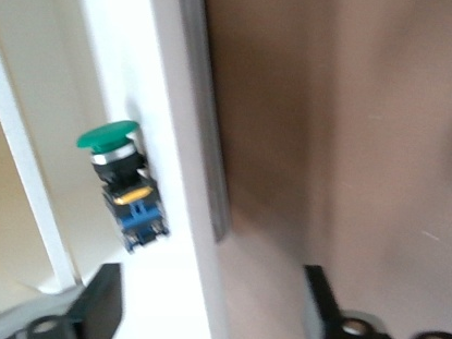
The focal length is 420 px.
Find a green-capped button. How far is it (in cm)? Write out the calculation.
Location: (109, 137)
Edges: (81, 148), (136, 127)
Span in the image = √((136 − 81)² + (148 − 127)²) = 59 px
Actual span ≈ 4.0 cm
Depth = focal length × actual span ÷ span in the image = 420 × 4.0 ÷ 59 = 28.5 cm
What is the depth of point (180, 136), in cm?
29.5
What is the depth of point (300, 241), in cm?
29.7
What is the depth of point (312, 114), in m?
0.245
